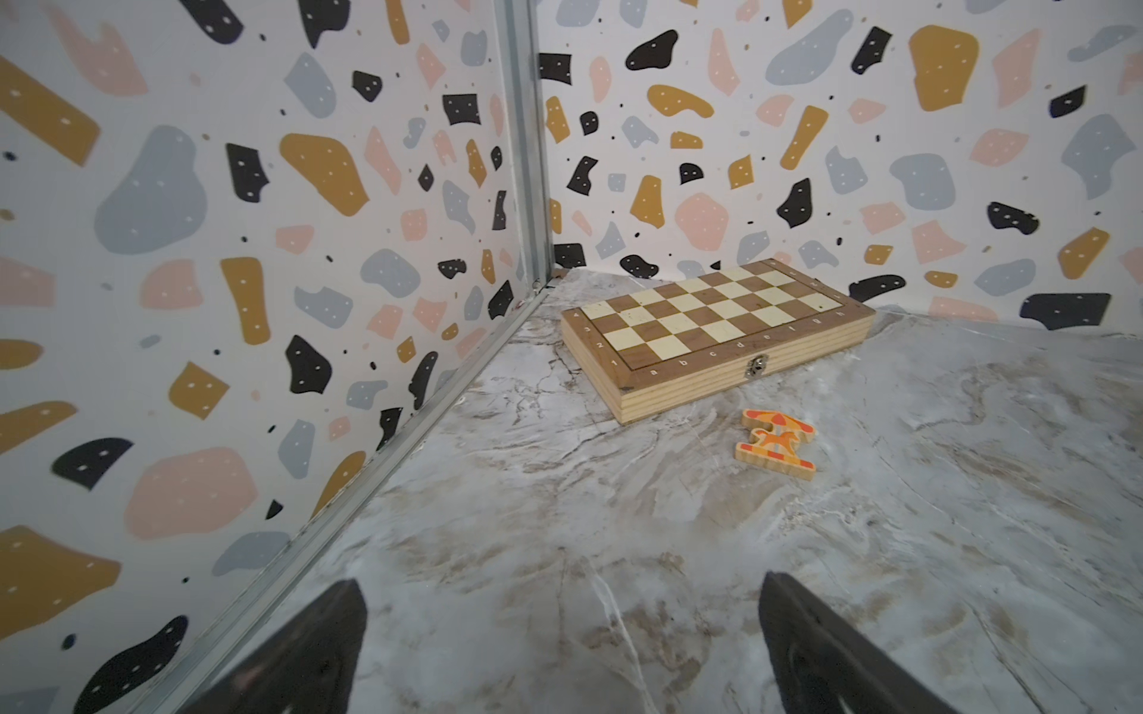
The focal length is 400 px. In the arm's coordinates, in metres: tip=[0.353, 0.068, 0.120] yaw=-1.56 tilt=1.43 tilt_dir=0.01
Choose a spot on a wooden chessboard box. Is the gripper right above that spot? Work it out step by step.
Wooden chessboard box: pixel (664, 345)
Spot straight below the gripper: below the picture
Error right in the picture ~ 0.075 m
Error up in the picture ~ 0.217 m
Picture right, in the arm's axes = (cos(yaw), sin(yaw)) = (cos(-1.56), sin(-1.56)) = (0.011, -1.000)
Picture up, in the arm's axes = (-sin(yaw), cos(yaw)) = (1.000, 0.011)
Move = error right * picture right + error up * picture up = 0.075 * (0.011, -1.000) + 0.217 * (1.000, 0.011) = (0.218, -0.073) m
New position = tip + move = (0.353, 0.068) + (0.218, -0.073) = (0.571, -0.005) m
Length of the move = sqrt(0.218**2 + (-0.073)**2) = 0.230 m
Lined up (within 0.02 m)? 0.230 >= 0.02, so no
